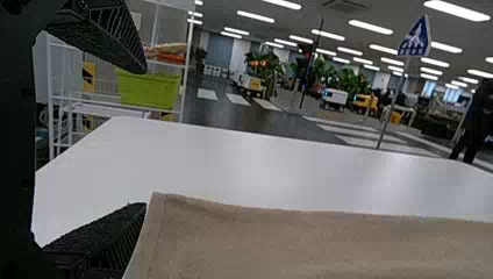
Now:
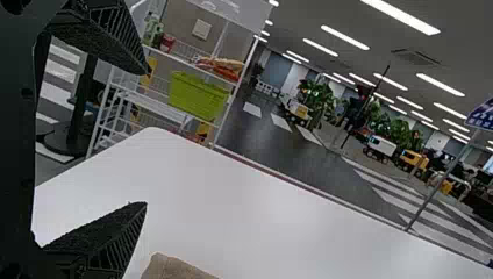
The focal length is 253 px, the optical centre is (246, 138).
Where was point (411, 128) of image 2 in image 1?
[356, 74]
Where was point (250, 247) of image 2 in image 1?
[239, 180]
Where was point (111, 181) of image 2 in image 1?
[96, 161]
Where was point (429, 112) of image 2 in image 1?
[368, 55]
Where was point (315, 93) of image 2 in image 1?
[263, 63]
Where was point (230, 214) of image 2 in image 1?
[215, 163]
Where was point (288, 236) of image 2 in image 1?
[270, 168]
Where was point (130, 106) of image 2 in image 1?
[81, 117]
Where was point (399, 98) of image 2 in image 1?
[339, 48]
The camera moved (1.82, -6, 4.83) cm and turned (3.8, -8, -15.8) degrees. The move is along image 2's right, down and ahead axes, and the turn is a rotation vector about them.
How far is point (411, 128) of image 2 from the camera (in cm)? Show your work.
Match in image 1: (356, 74)
Lens distortion: small
Without the rotation = (356, 74) rotated by (-3.8, 8, 15.8) degrees = (411, 126)
Parallax in y = 126 - 128 = -2 px, too small to triangulate
Depth by eye ≈ 655.5 cm
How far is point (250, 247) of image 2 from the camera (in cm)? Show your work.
Match in image 1: (239, 180)
Lens distortion: small
Without the rotation = (239, 180) rotated by (-3.8, 8, 15.8) degrees = (260, 199)
Parallax in y = 199 - 247 = -48 px
Pixels from centre = 199 - 138 = 61 px
Depth = (focal length · move down - pixels from centre · move ahead) / parallax = (253 · (-6) - 61 · 4.83) / (-48) = (-1518 - 294.63) / (-48) = -1812.63 / (-48) = 37.8 cm
